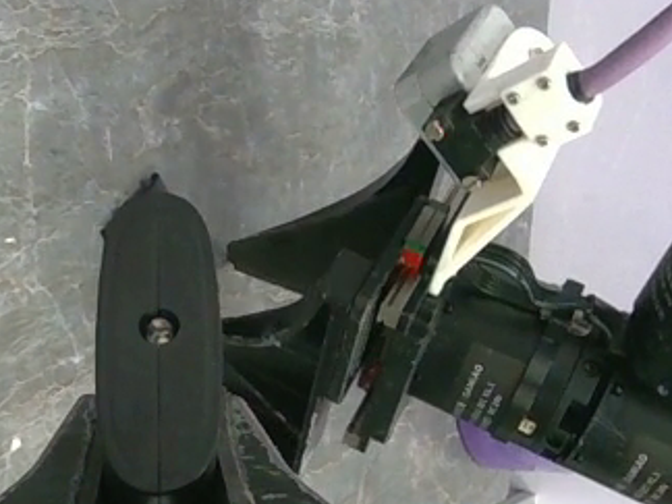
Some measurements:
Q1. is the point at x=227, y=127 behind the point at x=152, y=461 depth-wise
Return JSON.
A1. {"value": true}

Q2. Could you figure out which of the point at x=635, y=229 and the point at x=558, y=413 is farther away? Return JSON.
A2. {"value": "point at x=635, y=229"}

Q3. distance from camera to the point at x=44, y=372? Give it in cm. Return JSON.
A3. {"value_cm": 31.5}

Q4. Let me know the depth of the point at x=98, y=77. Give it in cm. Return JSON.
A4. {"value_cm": 33.1}

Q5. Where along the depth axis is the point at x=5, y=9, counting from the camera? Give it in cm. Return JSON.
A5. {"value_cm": 29.1}

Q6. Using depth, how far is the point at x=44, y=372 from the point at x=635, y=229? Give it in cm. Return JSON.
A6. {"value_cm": 61.9}

